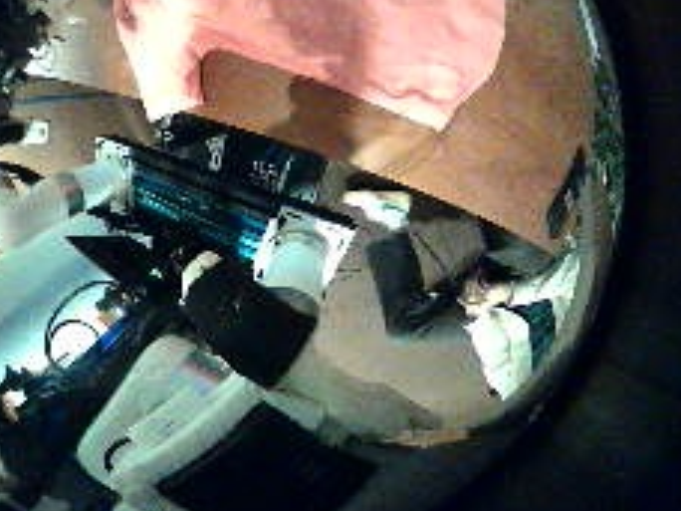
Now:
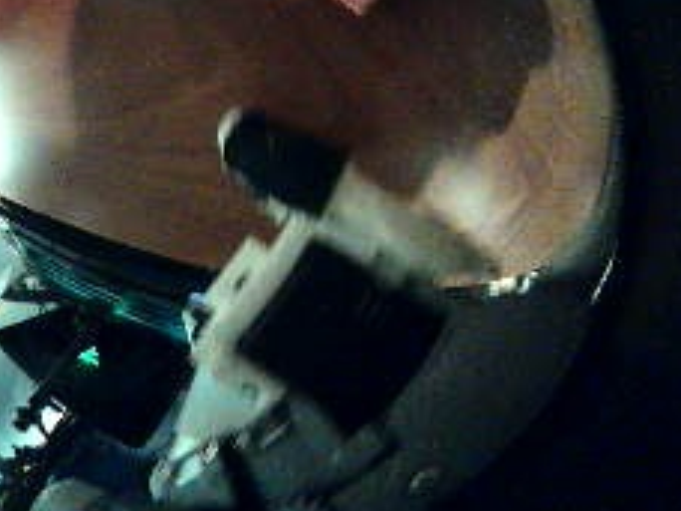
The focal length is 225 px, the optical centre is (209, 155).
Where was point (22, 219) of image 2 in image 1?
[145, 150]
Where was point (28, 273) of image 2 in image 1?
[122, 195]
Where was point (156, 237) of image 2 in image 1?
[315, 141]
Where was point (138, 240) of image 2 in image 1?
[305, 143]
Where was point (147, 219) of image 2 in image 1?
[315, 133]
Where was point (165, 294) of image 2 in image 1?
[261, 208]
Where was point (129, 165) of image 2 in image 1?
[318, 112]
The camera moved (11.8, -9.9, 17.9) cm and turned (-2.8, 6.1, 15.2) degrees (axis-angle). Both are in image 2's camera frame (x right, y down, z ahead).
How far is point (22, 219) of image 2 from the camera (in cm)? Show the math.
Match in image 1: (145, 150)
Lens distortion: too large to triangulate
Depth by eye ≈ 30.3 cm
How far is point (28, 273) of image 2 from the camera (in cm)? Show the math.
Match in image 1: (122, 195)
Lens distortion: too large to triangulate
Depth by eye ≈ 33.5 cm
